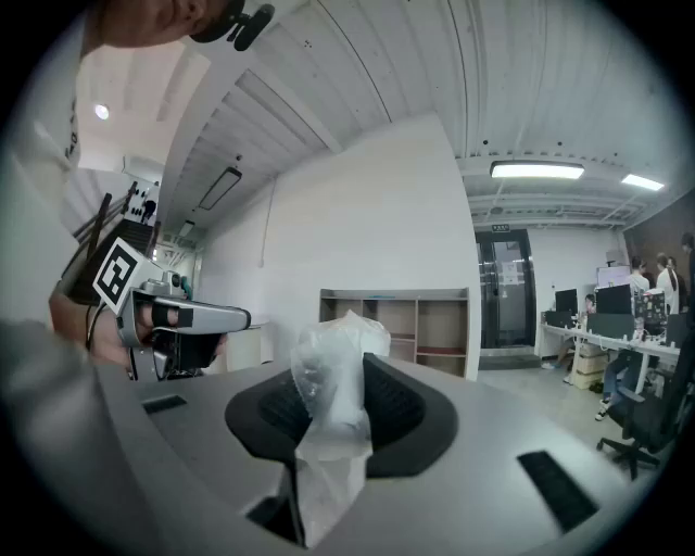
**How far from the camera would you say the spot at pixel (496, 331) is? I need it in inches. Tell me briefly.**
In this image, the depth of the spot at pixel (496, 331) is roughly 98.5 in.

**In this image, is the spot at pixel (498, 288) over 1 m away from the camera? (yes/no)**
Yes.

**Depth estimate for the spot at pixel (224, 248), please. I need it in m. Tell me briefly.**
Measured from the camera, the spot at pixel (224, 248) is 2.462 m away.

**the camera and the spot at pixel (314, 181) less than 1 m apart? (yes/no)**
No.

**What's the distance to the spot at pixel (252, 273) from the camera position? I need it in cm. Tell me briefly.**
In camera coordinates, the spot at pixel (252, 273) has a depth of 181.2 cm.

